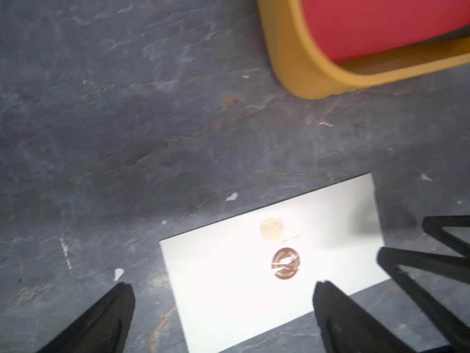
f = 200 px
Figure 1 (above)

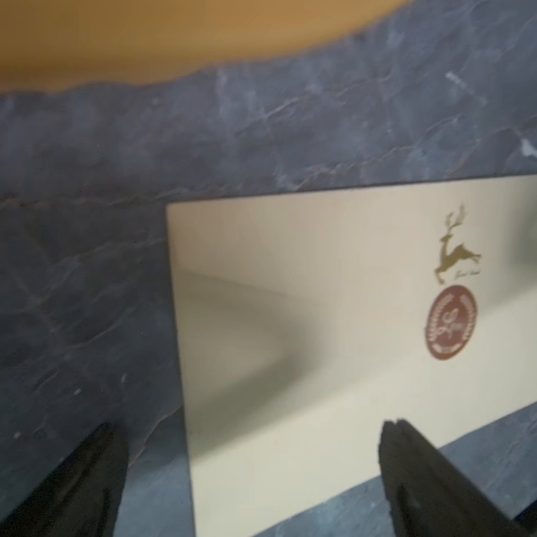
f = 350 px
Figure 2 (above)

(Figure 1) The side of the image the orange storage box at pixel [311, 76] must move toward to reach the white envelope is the left.
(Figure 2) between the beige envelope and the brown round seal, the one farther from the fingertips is the brown round seal.
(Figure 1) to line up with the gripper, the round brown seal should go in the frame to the left.
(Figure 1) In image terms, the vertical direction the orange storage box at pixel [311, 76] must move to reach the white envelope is down.
